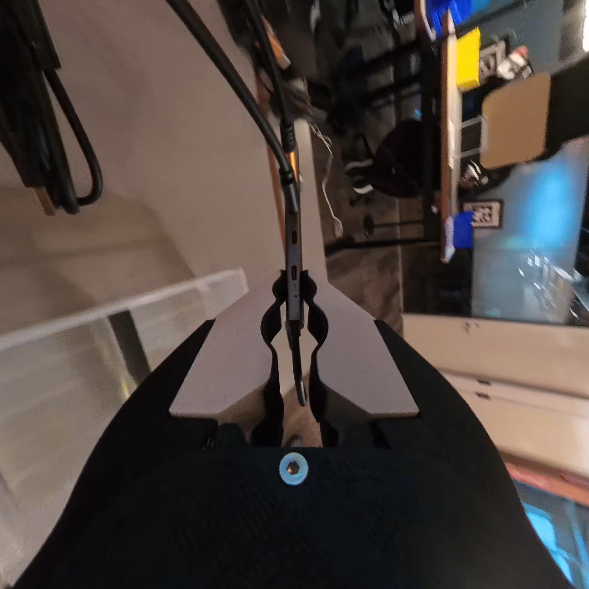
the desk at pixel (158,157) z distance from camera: 0.4 meters.
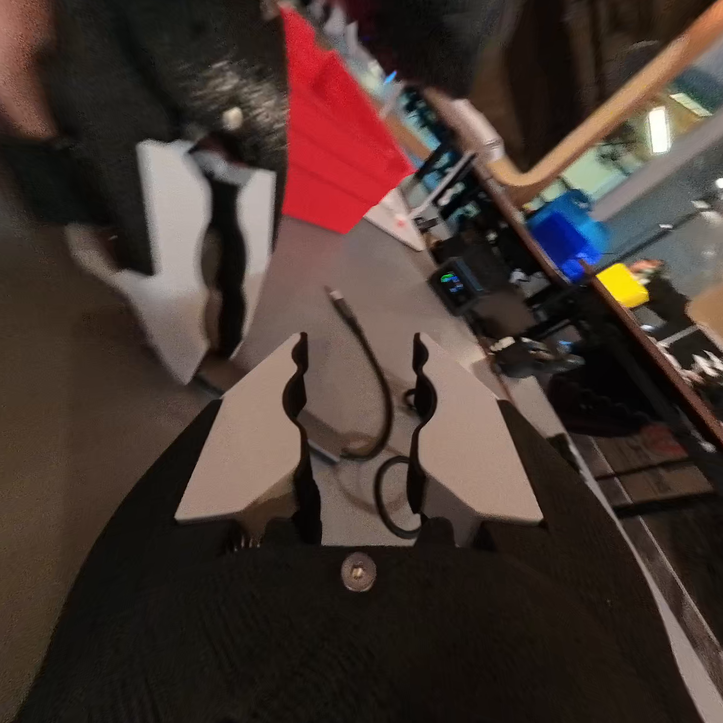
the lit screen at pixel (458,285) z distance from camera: 0.4 meters.
